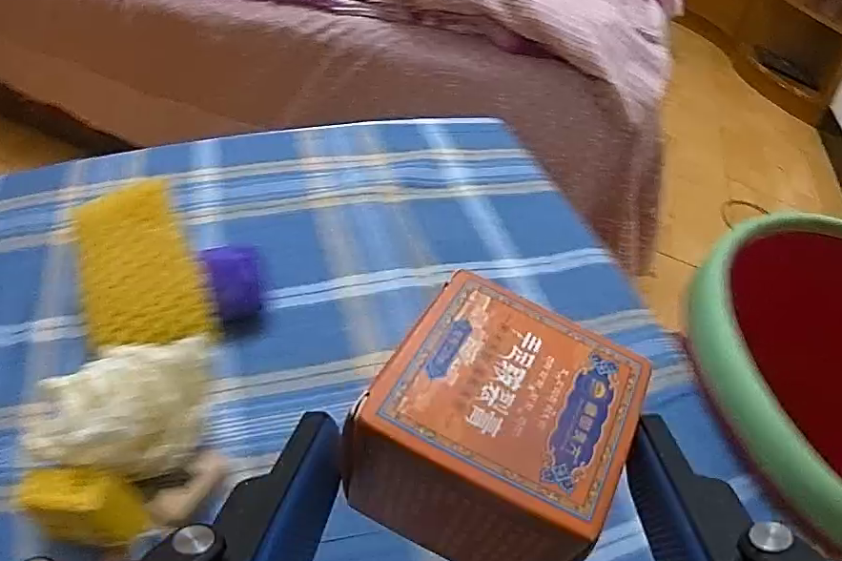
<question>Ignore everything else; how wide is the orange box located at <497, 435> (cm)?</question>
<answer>About 4.7cm</answer>
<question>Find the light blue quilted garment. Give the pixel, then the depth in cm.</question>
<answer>Light blue quilted garment not found</answer>
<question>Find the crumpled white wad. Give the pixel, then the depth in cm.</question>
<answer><124, 406>, 16.2cm</answer>
